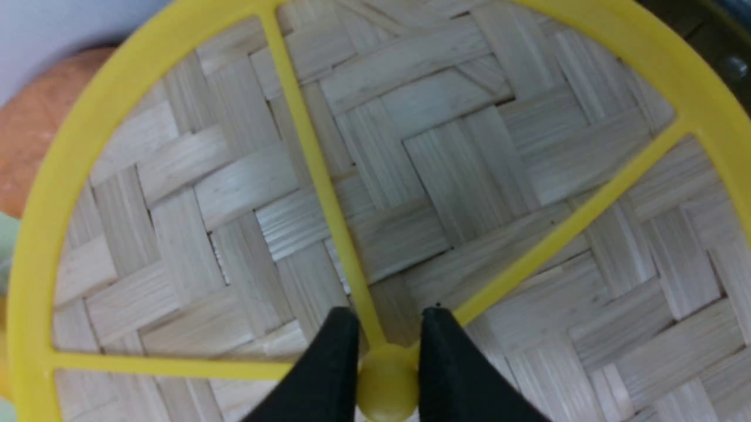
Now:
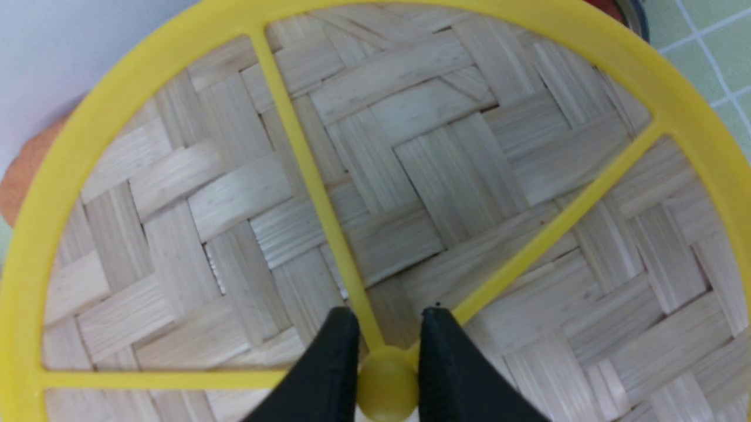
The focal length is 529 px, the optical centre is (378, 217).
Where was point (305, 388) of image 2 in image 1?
on the gripper
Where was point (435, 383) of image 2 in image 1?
on the gripper
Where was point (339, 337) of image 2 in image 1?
on the gripper
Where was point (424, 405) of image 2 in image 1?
on the gripper
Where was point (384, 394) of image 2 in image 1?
moved
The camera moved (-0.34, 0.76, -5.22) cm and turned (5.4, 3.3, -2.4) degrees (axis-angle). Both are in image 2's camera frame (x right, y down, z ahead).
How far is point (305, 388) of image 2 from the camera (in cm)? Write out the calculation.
Match in image 1: it moves with the camera, so can't triangulate
Estimated depth ≈ 8.2 cm
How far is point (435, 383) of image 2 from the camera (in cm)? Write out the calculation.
Match in image 1: it moves with the camera, so can't triangulate
Estimated depth ≈ 9.5 cm
